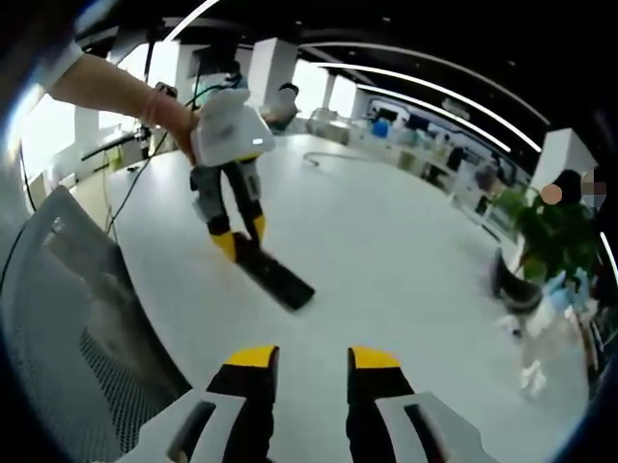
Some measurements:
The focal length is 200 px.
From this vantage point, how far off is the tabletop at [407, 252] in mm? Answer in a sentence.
The z-distance from the camera to the tabletop at [407, 252] is 362 mm.

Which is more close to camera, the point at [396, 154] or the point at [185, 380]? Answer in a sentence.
Depth-wise, of the point at [396, 154] and the point at [185, 380], the nearer is the point at [185, 380].

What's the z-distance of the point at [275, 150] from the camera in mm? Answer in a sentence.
Relative to the camera, the point at [275, 150] sits at a depth of 738 mm.

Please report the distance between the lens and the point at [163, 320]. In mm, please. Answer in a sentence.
The photo places the point at [163, 320] at a depth of 175 mm.

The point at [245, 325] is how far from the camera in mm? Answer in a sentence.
The range from the camera to the point at [245, 325] is 200 mm.

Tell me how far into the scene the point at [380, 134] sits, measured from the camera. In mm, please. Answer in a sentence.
The point at [380, 134] appears at a camera distance of 2693 mm.

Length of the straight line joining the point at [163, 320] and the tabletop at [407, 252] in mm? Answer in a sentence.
Going straight from the point at [163, 320] to the tabletop at [407, 252] covers 402 mm.

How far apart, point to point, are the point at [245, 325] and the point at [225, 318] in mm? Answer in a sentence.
The distance of the point at [245, 325] from the point at [225, 318] is about 24 mm.

